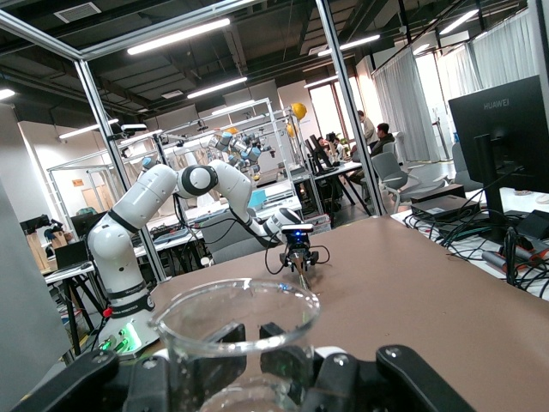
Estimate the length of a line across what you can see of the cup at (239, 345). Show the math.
Physical size ≈ 4.6 cm
Opposite edges: (165, 345), (310, 345)
Size in pixels = 310 - 165 = 145 px
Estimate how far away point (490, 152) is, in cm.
98.5
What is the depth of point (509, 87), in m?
0.900
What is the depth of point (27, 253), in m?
1.696
